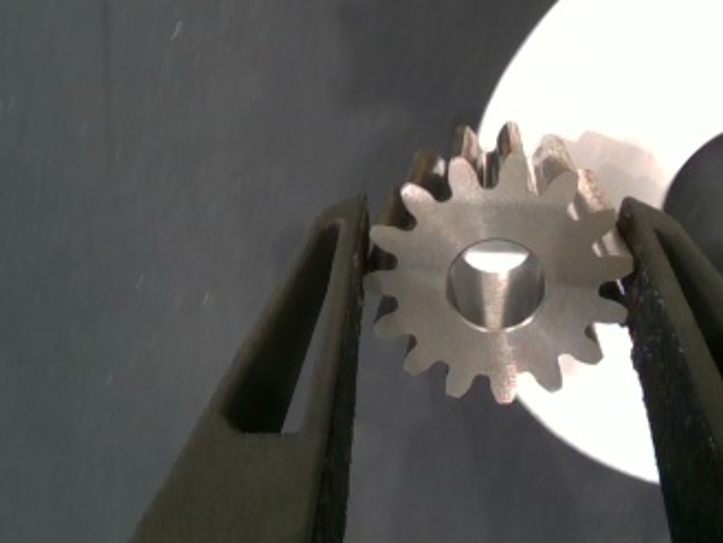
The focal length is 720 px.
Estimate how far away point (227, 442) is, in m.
0.074
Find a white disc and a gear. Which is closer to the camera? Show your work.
White disc: at (697, 42), depth ≈ 14.9 cm
Gear: at (471, 313), depth ≈ 11.8 cm
Depths: 11.8 < 14.9
Answer: gear
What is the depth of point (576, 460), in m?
0.186
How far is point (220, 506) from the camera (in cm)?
6.8
